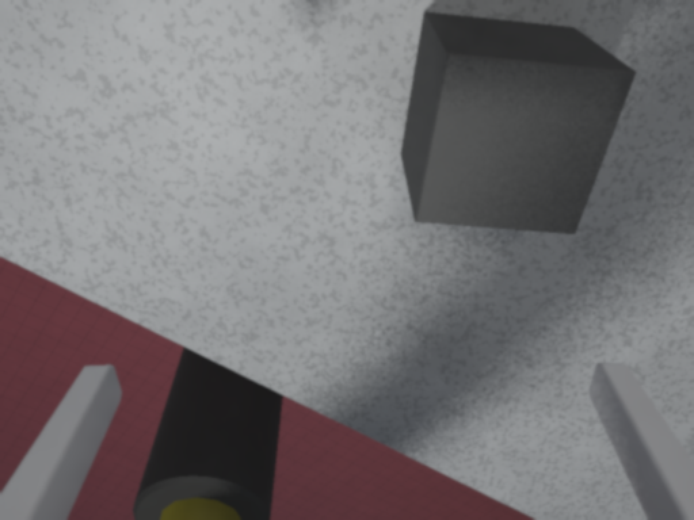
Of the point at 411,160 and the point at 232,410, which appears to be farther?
the point at 232,410

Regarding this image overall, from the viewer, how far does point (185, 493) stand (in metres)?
0.366

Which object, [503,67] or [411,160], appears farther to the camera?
[411,160]

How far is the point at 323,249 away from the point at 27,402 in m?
1.426

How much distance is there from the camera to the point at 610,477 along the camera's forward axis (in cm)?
39.4

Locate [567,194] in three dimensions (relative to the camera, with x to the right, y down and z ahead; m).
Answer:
(0.077, -0.023, 0.203)

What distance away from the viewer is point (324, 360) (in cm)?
32.9

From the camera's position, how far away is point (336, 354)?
0.326 meters

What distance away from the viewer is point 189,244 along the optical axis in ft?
0.931

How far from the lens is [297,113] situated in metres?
0.247

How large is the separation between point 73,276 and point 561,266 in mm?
246

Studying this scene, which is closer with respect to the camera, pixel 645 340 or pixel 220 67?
pixel 220 67

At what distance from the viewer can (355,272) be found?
0.966ft

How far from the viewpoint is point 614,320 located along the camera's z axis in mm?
315

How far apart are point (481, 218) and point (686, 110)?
0.115m

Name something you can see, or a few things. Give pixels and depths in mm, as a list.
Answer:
- block (508,122): 188 mm

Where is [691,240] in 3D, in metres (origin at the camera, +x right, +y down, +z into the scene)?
(0.169, -0.010, 0.286)

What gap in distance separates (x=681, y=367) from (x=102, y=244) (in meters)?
0.324
